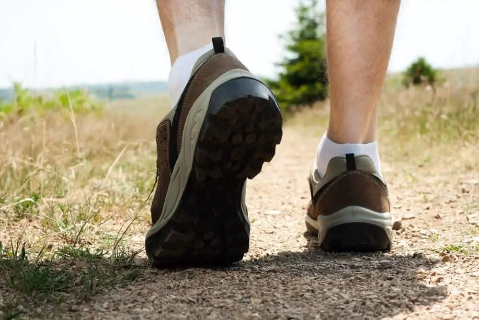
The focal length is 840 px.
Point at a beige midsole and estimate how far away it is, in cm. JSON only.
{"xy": [189, 149], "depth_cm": 87.0}
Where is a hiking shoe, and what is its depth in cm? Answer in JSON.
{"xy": [210, 162], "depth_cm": 85.5}
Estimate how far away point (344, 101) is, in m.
1.065
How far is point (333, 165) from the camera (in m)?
1.070
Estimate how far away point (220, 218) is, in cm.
90.3
